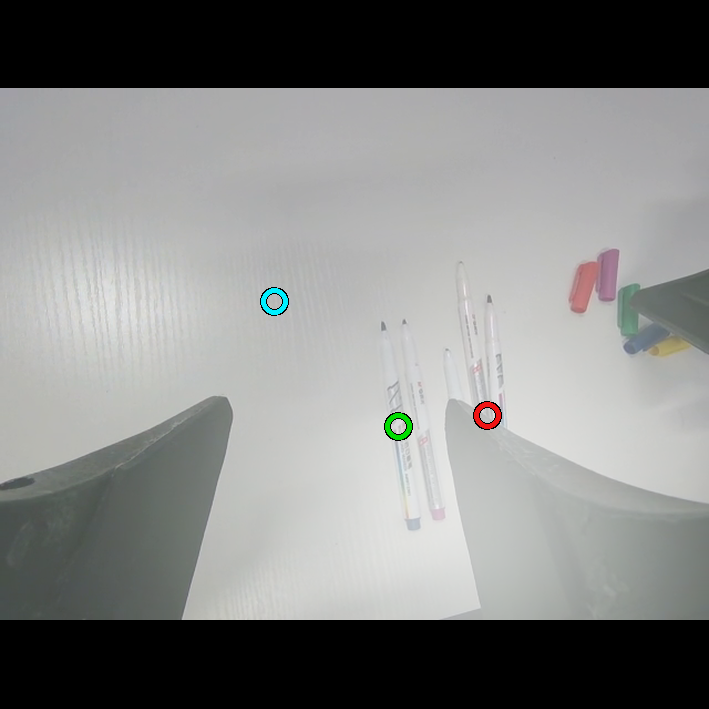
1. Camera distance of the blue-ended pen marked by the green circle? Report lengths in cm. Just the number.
28.2
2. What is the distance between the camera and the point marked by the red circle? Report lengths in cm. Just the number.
29.4
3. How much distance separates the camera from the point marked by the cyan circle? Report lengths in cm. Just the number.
28.0
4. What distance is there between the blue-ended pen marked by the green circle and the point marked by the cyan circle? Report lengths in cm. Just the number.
11.4
